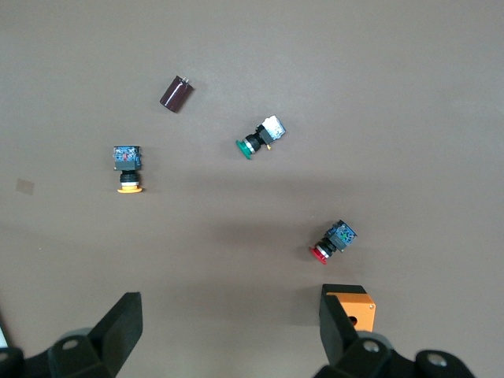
### need to line the fingers up with the dark cylinder at 179,90, which way, left or right?
Left.

### In the gripper frame, how far must I translate up or down so I'm aligned with the dark cylinder at 179,90?
7.1 inches up.

### Give the depth of the dark cylinder at 179,90 relative to the camera.
About 18.8 inches.

